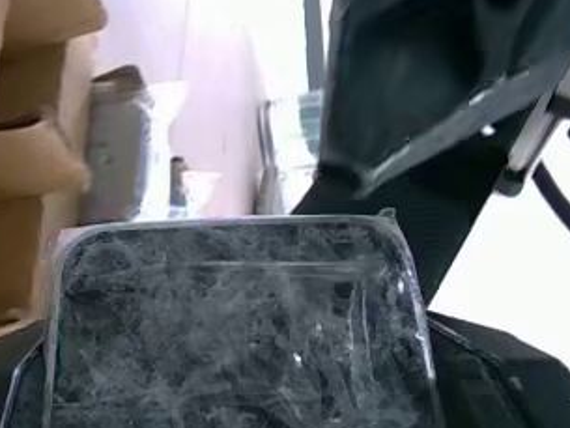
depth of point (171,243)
9.1 cm
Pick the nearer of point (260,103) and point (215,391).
point (215,391)
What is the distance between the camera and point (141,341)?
8.2 cm
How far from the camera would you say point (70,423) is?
7.6 cm
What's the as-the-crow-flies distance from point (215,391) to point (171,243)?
2.0 cm
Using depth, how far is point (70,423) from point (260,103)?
63.5 cm
